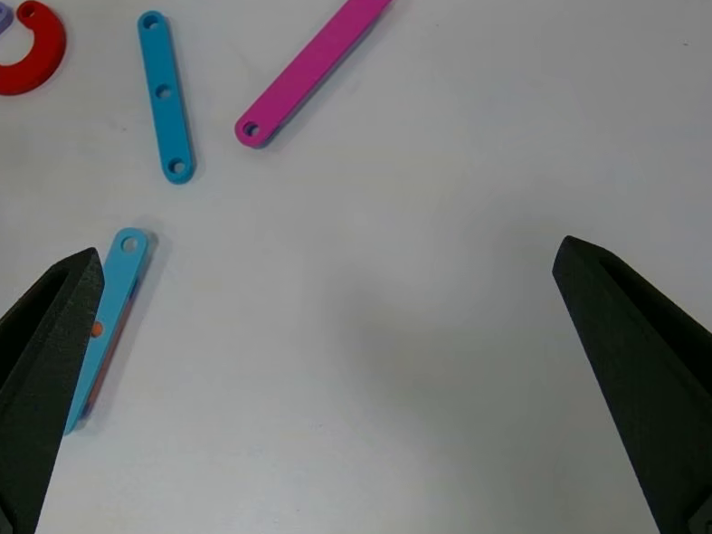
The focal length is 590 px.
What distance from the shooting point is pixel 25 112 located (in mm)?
355

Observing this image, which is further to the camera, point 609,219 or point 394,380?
point 609,219

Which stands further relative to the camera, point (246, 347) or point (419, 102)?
point (419, 102)

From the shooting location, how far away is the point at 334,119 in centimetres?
34.6

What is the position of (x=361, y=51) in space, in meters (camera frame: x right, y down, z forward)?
(0.002, -0.128, 0.358)

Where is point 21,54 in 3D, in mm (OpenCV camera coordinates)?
(-220, -140, 366)

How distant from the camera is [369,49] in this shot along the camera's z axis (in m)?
0.36

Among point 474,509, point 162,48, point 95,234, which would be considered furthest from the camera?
point 162,48

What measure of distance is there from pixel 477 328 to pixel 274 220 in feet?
0.41

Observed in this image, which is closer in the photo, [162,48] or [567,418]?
[567,418]

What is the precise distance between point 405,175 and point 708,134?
0.524 feet

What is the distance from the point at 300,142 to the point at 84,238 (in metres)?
0.14

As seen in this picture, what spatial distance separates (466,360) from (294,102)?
17.0cm

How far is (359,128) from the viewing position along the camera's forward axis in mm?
344

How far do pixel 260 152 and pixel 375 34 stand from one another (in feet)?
0.33

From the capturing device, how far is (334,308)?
1.037 ft

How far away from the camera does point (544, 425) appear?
29.7 centimetres

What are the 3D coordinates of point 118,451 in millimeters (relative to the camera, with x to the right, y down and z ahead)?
(-127, 98, 297)

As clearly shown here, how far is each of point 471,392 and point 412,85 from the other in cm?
17.6

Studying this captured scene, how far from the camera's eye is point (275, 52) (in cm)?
35.9

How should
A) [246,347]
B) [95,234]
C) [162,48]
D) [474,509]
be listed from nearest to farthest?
[474,509]
[246,347]
[95,234]
[162,48]

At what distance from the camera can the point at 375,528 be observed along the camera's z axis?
0.935 ft

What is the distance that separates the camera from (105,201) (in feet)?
1.10
